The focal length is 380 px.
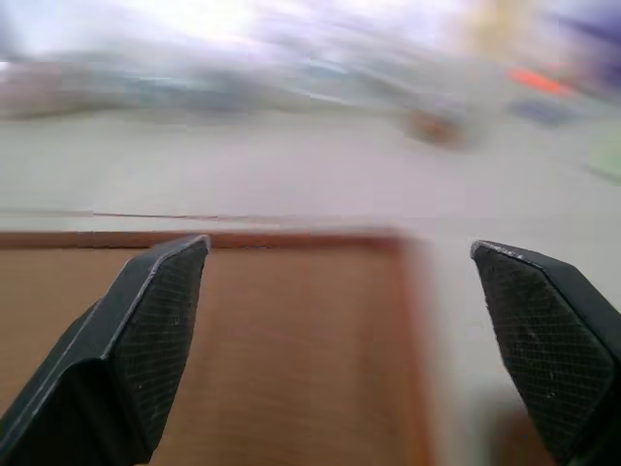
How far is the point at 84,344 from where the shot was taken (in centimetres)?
5.7

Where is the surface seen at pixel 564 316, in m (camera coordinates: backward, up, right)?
(-0.065, -0.015, 0.045)

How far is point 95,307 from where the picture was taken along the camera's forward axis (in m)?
0.06

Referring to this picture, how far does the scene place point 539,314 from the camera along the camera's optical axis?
2.86 inches

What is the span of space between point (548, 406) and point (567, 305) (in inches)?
0.79

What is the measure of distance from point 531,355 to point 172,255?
75 millimetres

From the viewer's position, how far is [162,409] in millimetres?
71

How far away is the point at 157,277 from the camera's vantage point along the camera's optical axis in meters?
0.07

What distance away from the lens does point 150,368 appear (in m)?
0.07

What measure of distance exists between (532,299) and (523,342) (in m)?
0.01

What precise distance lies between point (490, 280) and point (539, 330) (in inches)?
0.87

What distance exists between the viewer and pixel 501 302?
0.09 meters

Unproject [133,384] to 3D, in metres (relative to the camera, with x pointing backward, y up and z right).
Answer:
(-0.061, -0.025, -0.028)

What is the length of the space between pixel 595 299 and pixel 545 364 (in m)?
0.01

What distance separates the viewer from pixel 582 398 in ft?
0.20

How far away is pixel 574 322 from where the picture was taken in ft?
0.21

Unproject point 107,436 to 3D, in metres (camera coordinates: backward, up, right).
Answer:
(-0.059, -0.032, -0.031)
